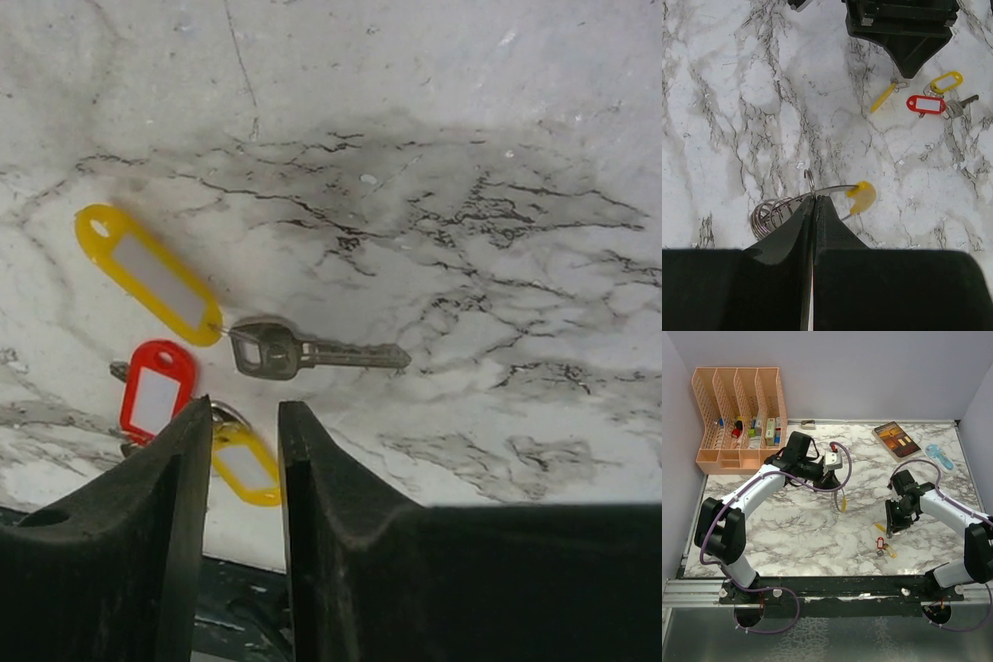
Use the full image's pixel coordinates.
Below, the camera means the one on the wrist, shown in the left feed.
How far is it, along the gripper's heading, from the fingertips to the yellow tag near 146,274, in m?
about 0.024 metres
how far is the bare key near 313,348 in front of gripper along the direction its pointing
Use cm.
about 2.3 centimetres
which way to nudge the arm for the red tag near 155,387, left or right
left
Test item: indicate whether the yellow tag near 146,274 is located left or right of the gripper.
left
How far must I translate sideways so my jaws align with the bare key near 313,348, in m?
right: 0.020 metres
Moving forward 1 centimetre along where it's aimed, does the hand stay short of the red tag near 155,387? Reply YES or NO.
YES
